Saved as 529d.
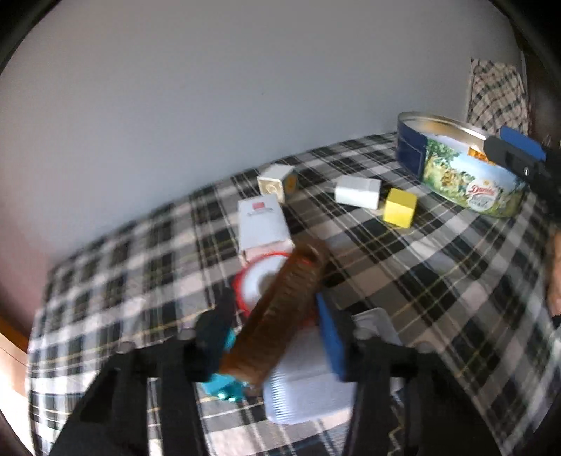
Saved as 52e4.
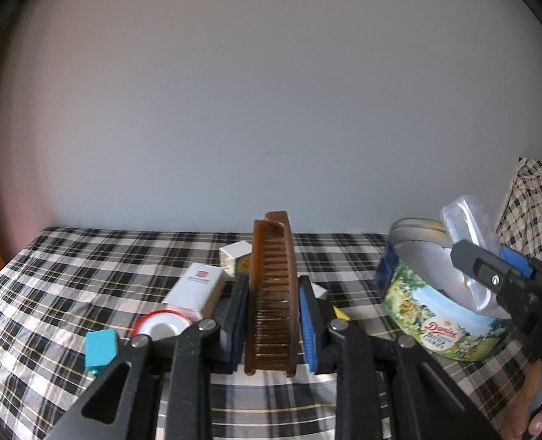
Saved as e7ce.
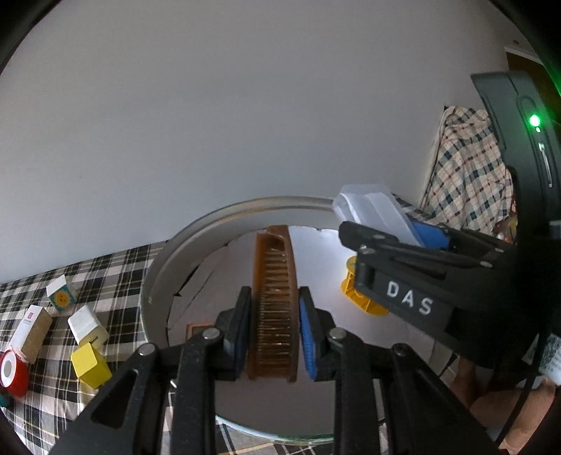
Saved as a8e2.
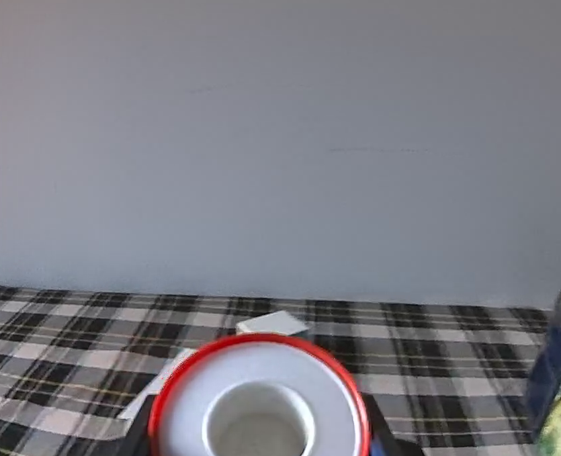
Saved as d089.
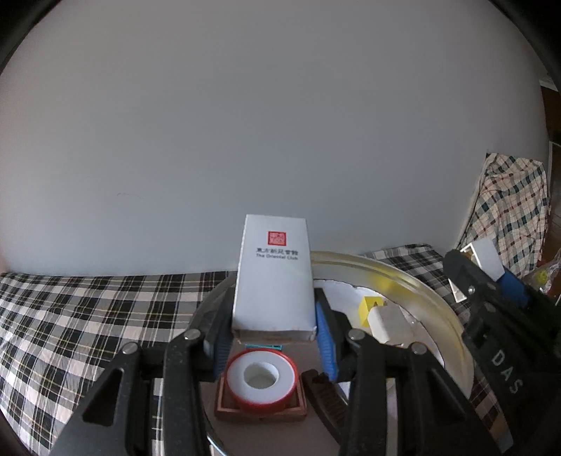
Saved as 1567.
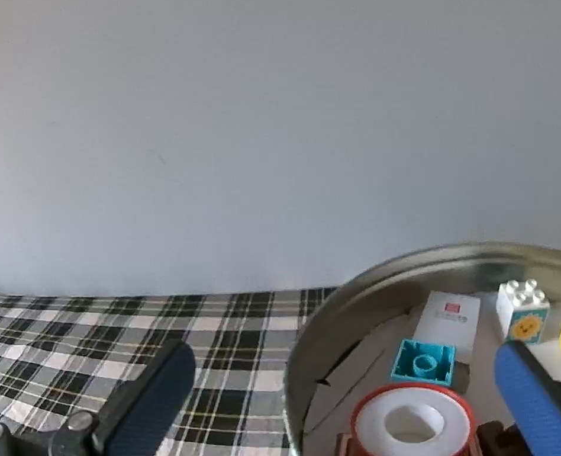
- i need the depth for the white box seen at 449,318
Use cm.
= 21.7
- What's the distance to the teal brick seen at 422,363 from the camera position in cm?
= 17.3
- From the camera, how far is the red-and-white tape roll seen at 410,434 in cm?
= 13.0
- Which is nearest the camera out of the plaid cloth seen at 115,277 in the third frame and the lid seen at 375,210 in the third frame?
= lid
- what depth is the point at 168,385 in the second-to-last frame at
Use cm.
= 4.7
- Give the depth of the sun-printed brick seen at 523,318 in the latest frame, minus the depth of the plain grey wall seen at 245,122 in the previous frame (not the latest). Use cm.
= -4.7
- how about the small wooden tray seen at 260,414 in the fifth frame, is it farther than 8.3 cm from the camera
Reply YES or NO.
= YES.
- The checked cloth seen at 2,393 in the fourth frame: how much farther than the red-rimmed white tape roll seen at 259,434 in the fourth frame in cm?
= 12.3
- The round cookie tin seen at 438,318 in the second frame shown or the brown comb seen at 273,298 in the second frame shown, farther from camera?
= round cookie tin
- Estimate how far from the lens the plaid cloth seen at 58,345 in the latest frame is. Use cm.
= 29.1
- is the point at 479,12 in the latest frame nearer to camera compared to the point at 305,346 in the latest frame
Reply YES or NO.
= NO.
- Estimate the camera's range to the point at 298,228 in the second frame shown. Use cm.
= 39.4
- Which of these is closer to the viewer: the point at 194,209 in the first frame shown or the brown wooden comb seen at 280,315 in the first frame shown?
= brown wooden comb seen at 280,315 in the first frame shown
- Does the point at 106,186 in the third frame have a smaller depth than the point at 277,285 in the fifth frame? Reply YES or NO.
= NO.
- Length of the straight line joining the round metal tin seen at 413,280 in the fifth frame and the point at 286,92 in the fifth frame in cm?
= 28.8
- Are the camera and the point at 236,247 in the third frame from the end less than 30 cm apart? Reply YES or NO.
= NO.
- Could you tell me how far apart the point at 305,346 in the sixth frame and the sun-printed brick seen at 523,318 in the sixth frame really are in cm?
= 15.2
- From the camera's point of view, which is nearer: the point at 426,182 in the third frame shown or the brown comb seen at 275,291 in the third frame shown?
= brown comb seen at 275,291 in the third frame shown
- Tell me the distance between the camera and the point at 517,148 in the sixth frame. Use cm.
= 28.5
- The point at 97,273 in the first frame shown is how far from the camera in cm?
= 21.4
